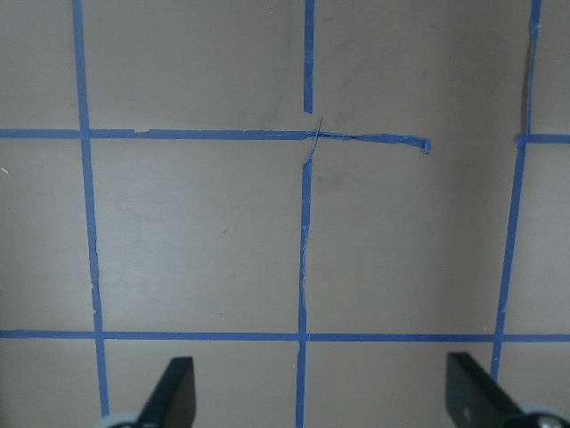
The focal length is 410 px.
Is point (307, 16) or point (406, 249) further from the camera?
point (406, 249)

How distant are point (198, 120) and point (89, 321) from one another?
27.3 centimetres

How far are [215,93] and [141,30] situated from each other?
0.099m

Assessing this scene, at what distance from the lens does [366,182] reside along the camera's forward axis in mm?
465

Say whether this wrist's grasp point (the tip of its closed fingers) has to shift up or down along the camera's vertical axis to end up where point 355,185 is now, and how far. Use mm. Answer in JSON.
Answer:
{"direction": "up", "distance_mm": 92}

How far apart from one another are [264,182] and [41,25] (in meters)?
0.286

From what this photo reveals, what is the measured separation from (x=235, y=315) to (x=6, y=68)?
1.213 ft

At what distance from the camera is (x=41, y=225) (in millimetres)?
473

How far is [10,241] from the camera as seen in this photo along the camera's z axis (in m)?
0.476

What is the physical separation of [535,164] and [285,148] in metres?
0.281

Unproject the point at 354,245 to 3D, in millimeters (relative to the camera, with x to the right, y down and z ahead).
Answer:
(79, 35, 479)

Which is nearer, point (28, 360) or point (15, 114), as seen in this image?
point (15, 114)

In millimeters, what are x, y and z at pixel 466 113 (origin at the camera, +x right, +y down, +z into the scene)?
(197, -111, 451)

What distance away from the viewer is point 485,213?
0.472 meters

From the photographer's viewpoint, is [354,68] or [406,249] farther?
[406,249]

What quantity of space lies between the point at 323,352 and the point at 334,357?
14 mm

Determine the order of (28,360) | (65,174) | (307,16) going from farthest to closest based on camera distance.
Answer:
(28,360), (65,174), (307,16)

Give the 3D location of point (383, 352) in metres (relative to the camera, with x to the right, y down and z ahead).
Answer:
(0.119, 0.167, 0.505)

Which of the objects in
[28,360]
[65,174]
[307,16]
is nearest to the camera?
[307,16]

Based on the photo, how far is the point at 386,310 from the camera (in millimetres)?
495

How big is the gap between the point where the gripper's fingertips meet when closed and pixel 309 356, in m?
0.363

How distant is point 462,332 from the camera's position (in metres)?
0.501

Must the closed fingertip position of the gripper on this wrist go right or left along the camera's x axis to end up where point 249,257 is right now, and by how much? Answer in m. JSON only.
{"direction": "left", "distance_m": 0.054}

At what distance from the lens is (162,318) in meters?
0.495

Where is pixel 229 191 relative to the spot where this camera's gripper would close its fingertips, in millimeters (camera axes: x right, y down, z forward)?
(-76, -85, 306)

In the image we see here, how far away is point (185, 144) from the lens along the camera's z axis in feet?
1.496

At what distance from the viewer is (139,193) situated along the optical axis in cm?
46.6
